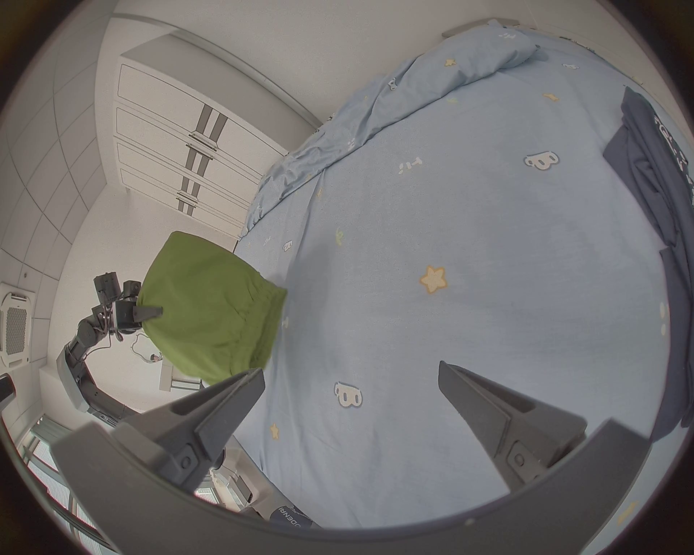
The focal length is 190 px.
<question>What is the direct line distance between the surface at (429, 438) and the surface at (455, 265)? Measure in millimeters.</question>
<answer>Close to 204 mm.</answer>
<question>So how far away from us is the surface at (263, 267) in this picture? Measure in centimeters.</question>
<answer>Close to 63.7 cm.</answer>
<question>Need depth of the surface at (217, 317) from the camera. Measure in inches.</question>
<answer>Looks like 10.6 in.</answer>
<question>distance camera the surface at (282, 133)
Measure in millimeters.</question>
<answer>It's roughly 1063 mm from the lens.</answer>
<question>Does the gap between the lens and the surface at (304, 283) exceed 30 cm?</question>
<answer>Yes</answer>
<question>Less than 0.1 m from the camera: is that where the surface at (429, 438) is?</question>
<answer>No</answer>
